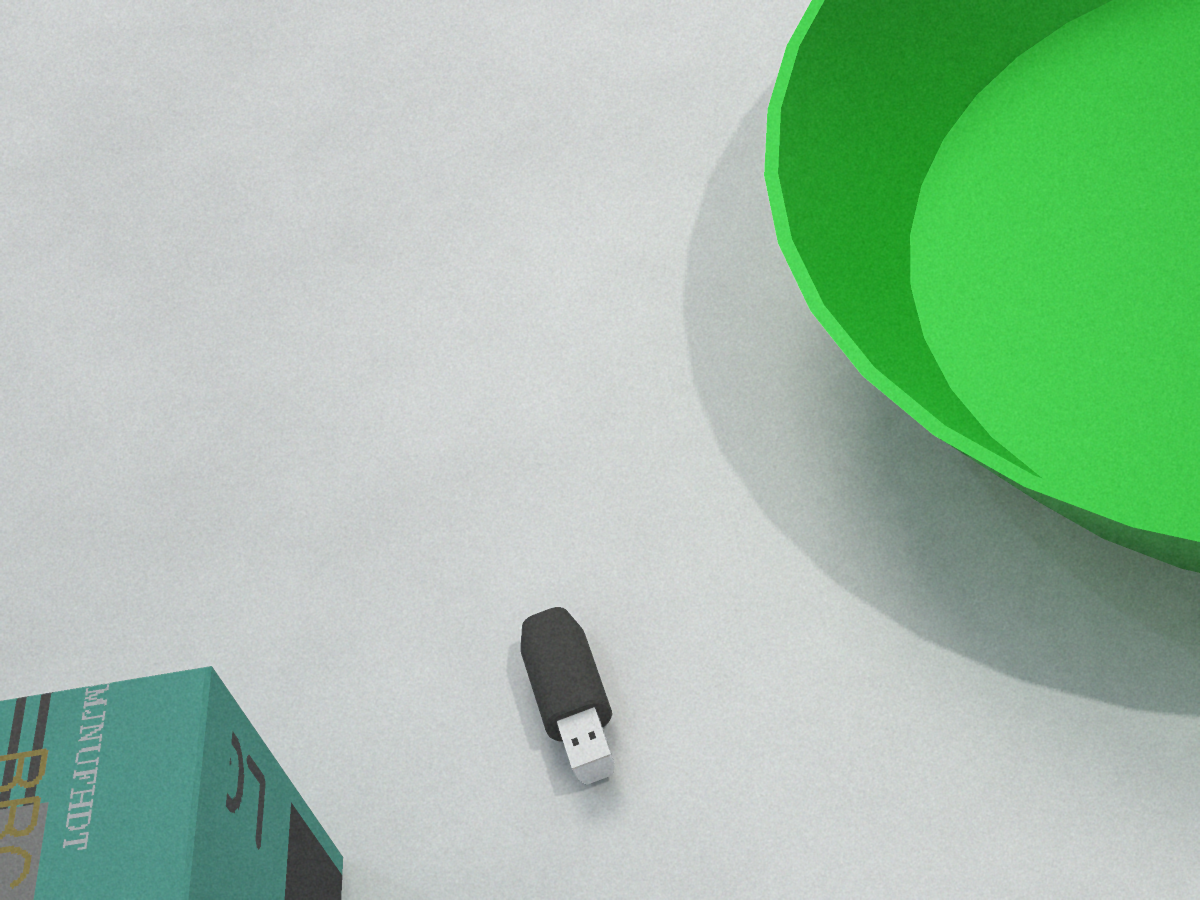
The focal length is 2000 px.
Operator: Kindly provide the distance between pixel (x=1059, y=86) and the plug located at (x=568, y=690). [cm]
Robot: Looks like 19.8 cm.
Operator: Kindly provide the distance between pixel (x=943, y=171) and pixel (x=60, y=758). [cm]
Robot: Looks like 25.0 cm.
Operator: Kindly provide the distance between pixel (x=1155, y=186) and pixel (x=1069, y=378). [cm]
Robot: Looks like 5.9 cm.
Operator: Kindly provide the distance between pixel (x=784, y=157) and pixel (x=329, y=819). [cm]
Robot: Looks like 16.9 cm.
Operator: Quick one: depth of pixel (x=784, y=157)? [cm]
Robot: Looks like 43.2 cm.
